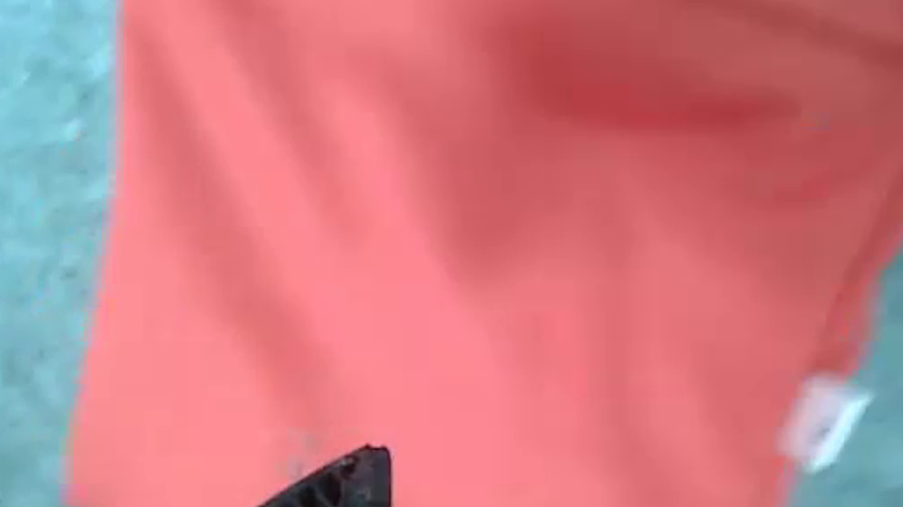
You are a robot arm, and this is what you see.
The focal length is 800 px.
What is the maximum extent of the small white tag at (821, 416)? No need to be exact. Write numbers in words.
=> Twenty-two millimetres.
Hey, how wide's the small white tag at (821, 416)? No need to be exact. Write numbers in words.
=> Fourteen millimetres.
